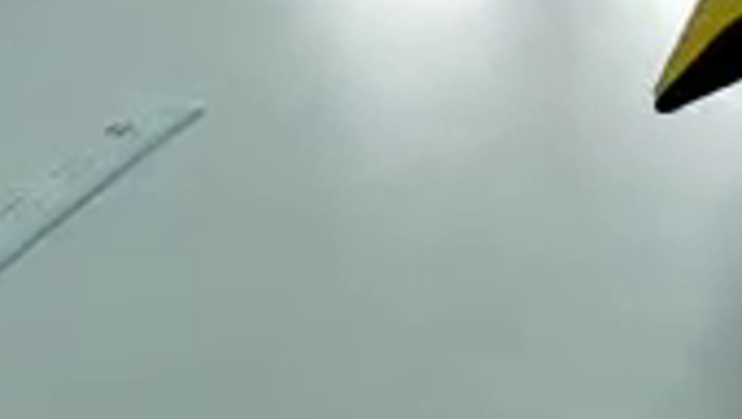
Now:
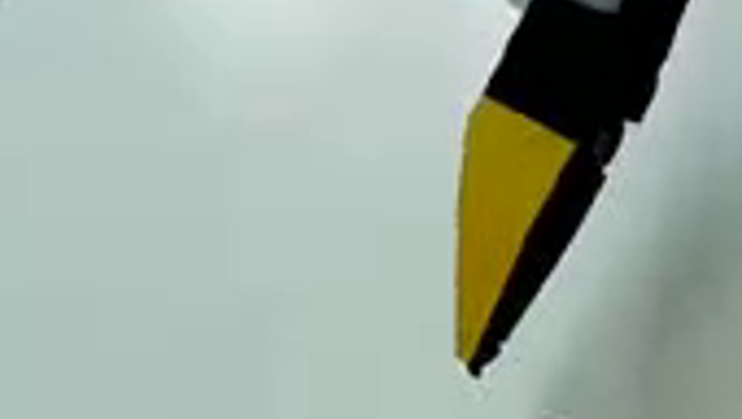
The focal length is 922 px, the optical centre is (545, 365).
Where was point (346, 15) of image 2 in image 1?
[520, 166]
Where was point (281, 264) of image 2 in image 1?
[457, 372]
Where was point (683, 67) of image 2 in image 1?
out of view
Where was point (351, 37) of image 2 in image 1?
[524, 186]
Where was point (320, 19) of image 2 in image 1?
[497, 168]
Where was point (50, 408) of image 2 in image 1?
out of view
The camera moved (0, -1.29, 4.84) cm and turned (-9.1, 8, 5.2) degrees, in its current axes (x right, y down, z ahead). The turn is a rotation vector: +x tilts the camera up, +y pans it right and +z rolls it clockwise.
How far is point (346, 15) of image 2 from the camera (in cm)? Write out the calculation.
Match in image 1: (520, 166)
Lens distortion: too large to triangulate
Depth ≈ 33.6 cm
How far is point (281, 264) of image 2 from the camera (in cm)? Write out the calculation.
Match in image 1: (457, 372)
Lens distortion: too large to triangulate
Depth ≈ 24.1 cm
